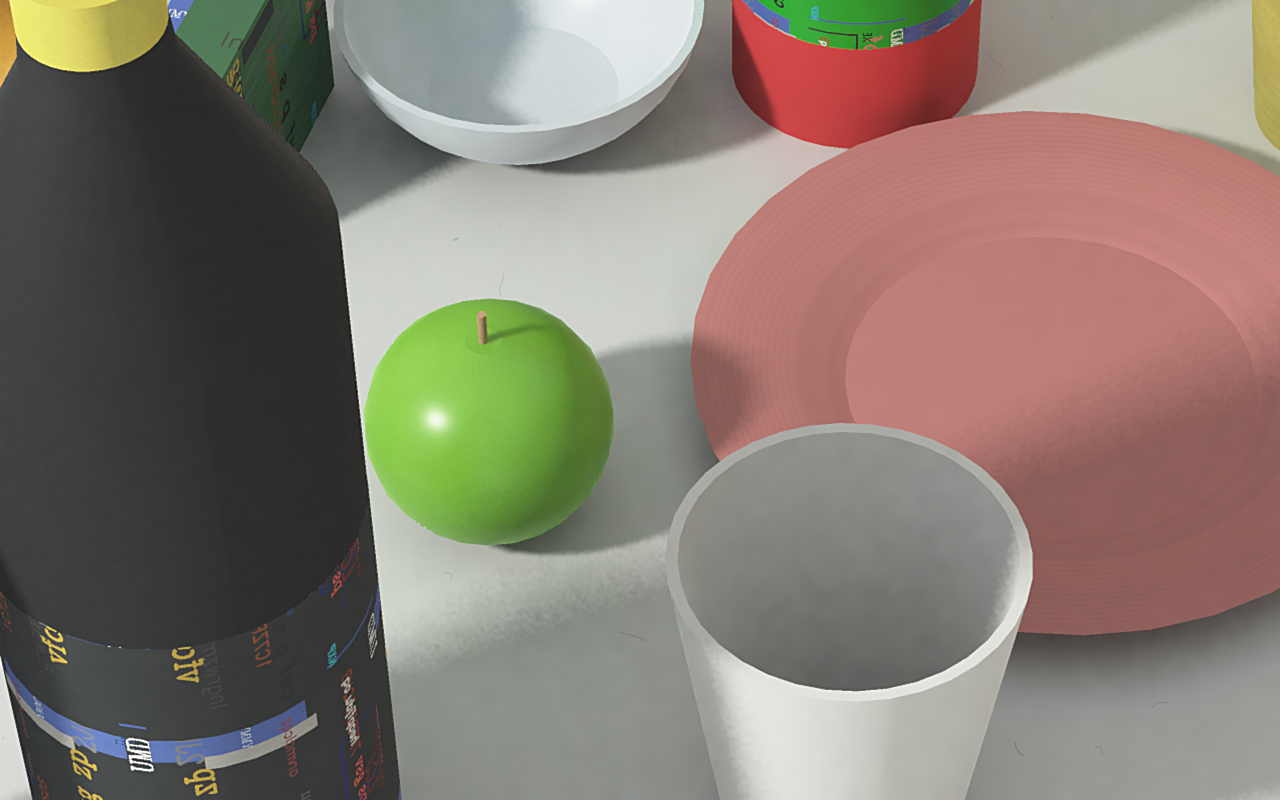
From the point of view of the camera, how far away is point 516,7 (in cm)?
117.8

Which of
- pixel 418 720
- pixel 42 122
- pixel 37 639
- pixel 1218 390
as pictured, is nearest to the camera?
pixel 42 122

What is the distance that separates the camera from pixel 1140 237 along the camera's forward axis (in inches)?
43.51

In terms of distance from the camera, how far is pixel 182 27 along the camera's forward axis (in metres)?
1.081

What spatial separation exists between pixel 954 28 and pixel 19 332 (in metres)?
0.439

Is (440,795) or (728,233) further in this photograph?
(728,233)

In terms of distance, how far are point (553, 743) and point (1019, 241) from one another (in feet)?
0.739

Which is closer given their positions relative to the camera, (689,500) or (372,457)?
(689,500)

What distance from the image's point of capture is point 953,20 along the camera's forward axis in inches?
44.10

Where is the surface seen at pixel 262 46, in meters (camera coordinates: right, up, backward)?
(-0.109, 0.102, -1.092)

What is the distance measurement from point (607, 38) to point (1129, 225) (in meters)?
0.176

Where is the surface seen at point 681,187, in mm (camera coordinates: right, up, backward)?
(12, 64, -1132)

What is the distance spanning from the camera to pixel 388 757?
89.8 centimetres

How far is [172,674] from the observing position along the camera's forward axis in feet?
2.684

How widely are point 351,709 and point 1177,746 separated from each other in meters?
0.240

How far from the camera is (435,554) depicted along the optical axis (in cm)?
103.4

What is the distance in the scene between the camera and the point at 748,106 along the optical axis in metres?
1.156
